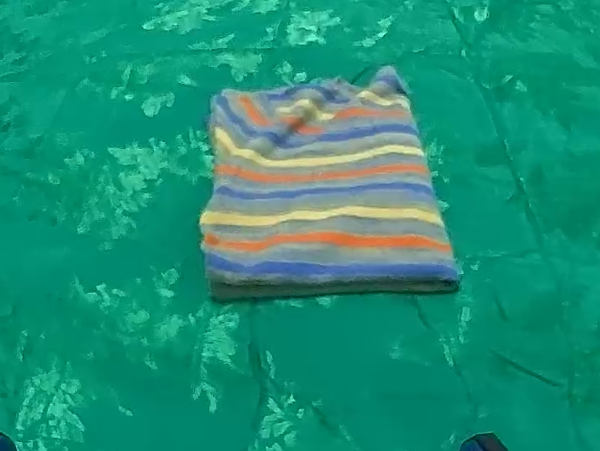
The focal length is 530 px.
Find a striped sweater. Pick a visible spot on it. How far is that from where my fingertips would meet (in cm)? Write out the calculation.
Where the fingertips would meet: pixel (233, 424), depth ≈ 13.1 cm
Striped sweater: pixel (324, 198), depth ≈ 42.6 cm
Ahead = object depth − fingertip depth = 42.6 − 13.1 = 29.5 cm
Right of the fingertips ≈ 7.4 cm
Down from the fingertips ≈ -10.6 cm
Straight-line distance = √(ahead² + right² + down²) = √(29.5² + 7.4² + (-10.6)²) = 32.2 cm
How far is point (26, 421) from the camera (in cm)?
34.1
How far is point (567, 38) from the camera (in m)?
0.603
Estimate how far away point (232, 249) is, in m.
0.399
